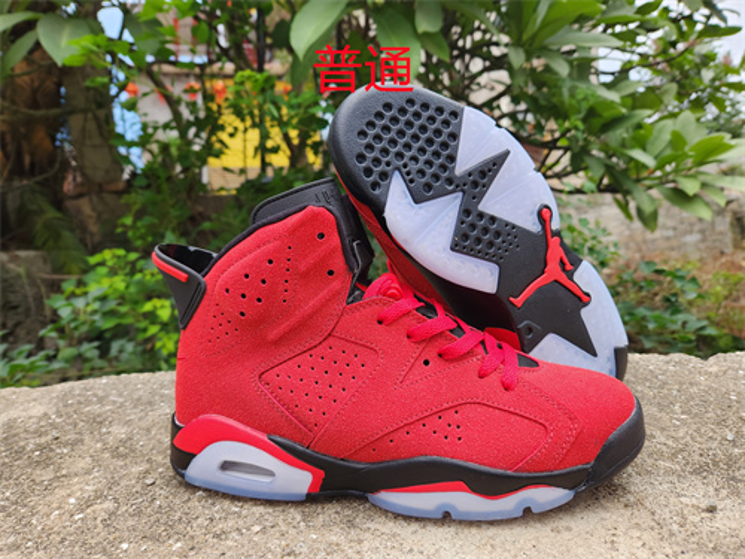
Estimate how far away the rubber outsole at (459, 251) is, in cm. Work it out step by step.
Edges: (338, 108), (623, 376)
Actual size across the line of sight ≈ 36.0 cm
Size in the image = √((623 - 338)² + (376 - 108)²) = 391 px
Focal length ≈ 500 px
Depth = focal length × actual size / size in the image = 500 × 36.0 / 391 = 46.0 cm
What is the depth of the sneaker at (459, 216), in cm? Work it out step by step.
Edges: (354, 92), (621, 379)
Actual size across the line of sight ≈ 36.0 cm
Size in the image = √((621 - 354)² + (379 - 92)²) = 392 px
Depth = focal length × actual size / size in the image = 500 × 36.0 / 392 = 45.9 cm
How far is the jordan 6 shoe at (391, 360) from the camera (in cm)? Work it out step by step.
Edges: (176, 354), (641, 407)
Actual size across the line of sight ≈ 29.4 cm
Size in the image = √((641 - 176)² + (407 - 354)²) = 468 px
Depth = focal length × actual size / size in the image = 500 × 29.4 / 468 = 31.4 cm
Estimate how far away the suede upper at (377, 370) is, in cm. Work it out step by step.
Edges: (175, 407), (642, 413)
Actual size across the line of sight ≈ 29.3 cm
Size in the image = √((642 - 175)² + (413 - 407)²) = 467 px
Depth = focal length × actual size / size in the image = 500 × 29.3 / 467 = 31.4 cm
